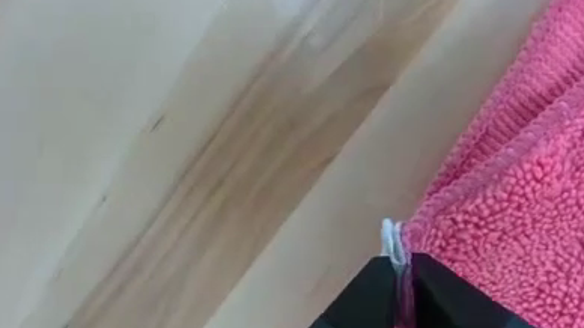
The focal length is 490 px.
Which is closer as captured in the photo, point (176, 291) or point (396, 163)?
point (396, 163)

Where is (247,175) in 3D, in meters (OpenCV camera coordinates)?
(-0.011, 0.003, 0.130)

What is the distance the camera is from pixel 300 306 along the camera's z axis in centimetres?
13.5

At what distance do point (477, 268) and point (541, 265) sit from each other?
1.5 centimetres

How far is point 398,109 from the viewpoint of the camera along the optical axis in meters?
0.12

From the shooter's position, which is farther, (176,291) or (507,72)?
(176,291)

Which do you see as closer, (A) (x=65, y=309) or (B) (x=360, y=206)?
(B) (x=360, y=206)

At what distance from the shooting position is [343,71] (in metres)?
0.12

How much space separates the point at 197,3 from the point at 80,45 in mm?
33

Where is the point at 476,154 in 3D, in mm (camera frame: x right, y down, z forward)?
(44, -2, 113)

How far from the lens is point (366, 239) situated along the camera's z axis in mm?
127

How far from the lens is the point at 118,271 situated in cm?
14.4

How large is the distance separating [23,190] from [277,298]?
7.6 centimetres

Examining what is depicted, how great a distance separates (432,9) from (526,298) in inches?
2.90

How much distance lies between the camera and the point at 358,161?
0.12 metres

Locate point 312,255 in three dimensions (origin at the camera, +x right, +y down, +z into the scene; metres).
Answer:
(0.006, 0.025, 0.131)

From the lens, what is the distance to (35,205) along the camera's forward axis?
5.66 inches

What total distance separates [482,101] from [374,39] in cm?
3.0

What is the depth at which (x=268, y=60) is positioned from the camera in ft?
0.40

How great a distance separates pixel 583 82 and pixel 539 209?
0.03 m

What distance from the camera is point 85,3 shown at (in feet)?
0.42
